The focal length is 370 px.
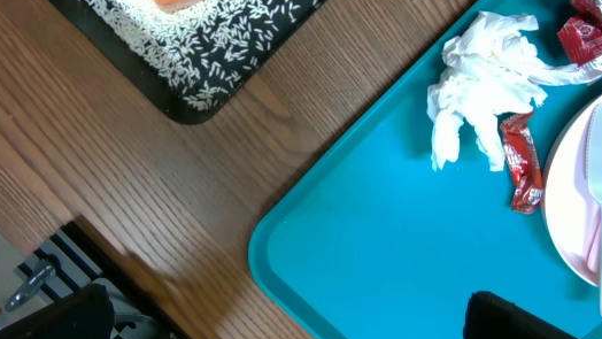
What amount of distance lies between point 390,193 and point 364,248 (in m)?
0.05

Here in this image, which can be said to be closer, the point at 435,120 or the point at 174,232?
the point at 435,120

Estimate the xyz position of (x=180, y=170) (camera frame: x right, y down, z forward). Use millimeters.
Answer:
(-101, 1, 312)

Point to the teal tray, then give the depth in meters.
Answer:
[381, 266], 0.326 meters

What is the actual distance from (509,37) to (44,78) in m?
0.35

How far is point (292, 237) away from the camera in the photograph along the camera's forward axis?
1.052 feet

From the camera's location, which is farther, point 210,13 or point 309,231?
point 309,231

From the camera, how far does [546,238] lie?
1.061 ft

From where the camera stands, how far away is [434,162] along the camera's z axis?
0.28 meters

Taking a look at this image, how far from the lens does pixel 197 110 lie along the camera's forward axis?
30.0cm

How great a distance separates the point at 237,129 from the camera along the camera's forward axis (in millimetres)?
307

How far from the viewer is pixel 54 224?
1.045 ft

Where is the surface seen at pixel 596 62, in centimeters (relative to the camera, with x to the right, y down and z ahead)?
(20.8, -7.5, 26.7)

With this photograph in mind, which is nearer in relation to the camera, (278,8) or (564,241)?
(278,8)

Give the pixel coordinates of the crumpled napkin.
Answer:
(485, 81)

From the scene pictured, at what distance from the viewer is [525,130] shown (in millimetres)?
283

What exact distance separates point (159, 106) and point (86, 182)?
0.10 meters

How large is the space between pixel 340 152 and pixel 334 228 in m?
0.07

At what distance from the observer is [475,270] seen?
0.33 metres
